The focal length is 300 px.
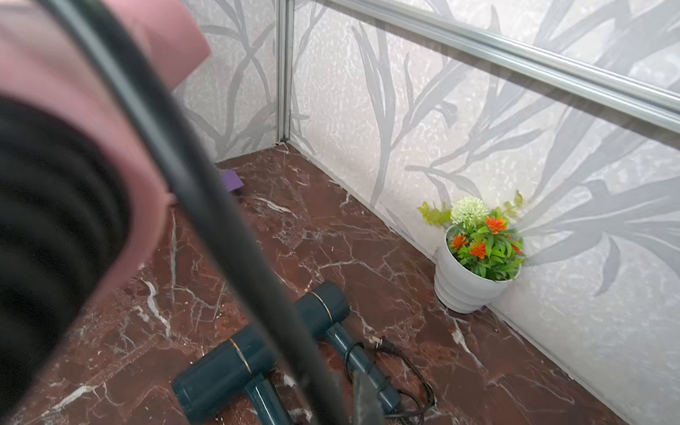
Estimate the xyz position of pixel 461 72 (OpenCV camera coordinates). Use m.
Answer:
(0.209, -0.224, 0.513)

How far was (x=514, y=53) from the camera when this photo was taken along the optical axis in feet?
1.363

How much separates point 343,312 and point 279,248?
0.205m

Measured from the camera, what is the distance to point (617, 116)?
1.253 feet

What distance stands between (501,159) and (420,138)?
0.164 meters

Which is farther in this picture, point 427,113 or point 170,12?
point 427,113

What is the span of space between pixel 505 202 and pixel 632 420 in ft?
1.206

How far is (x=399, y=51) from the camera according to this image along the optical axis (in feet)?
1.919

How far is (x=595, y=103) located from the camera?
39.5 cm

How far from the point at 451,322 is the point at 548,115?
1.152 feet

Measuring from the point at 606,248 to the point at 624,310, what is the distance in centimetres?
9.3

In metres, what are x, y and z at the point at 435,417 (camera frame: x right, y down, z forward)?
(0.135, 0.272, 0.420)

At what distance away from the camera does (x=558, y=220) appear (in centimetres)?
47.1

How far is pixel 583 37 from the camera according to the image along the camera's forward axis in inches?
15.09

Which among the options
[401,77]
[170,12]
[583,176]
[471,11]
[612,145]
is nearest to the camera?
[170,12]

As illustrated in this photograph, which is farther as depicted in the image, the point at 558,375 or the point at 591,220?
the point at 558,375

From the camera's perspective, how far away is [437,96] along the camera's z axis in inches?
21.96

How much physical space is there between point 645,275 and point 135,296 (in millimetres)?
765

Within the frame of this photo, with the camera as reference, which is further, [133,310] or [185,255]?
[185,255]

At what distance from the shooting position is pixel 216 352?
1.270 feet

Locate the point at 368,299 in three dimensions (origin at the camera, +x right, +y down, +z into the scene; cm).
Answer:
(5.2, 15.0, 54.7)

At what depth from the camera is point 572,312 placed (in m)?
0.495

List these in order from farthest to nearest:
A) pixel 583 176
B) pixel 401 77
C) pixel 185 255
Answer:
pixel 401 77, pixel 185 255, pixel 583 176
